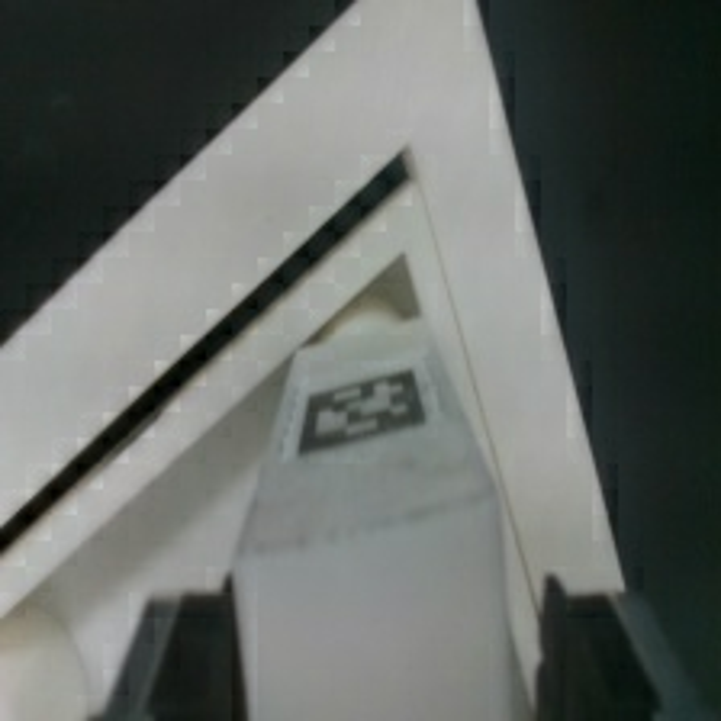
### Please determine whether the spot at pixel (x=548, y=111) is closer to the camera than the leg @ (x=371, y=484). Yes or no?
no

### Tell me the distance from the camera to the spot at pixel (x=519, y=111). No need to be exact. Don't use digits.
fourteen centimetres

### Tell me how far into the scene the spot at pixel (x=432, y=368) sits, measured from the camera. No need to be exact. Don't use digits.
nine centimetres

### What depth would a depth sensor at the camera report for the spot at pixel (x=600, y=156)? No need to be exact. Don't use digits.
fourteen centimetres

